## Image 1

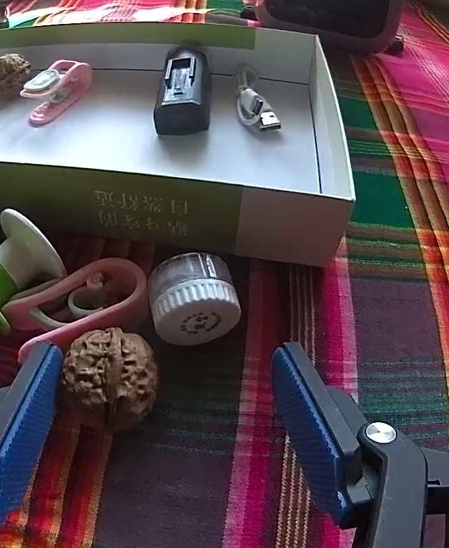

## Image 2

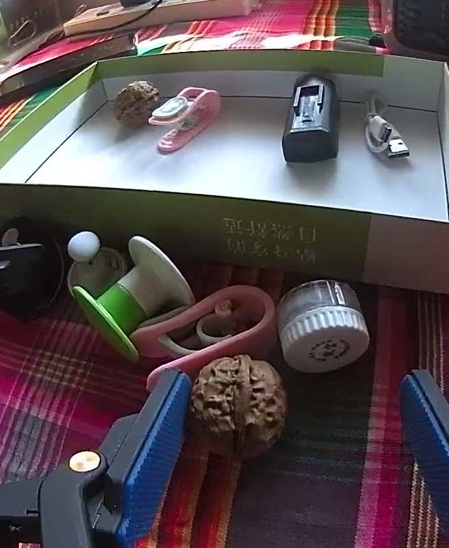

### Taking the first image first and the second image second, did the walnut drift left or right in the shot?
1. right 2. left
1

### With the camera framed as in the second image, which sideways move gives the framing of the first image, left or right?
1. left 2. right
2

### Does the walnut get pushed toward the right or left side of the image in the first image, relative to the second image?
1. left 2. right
1

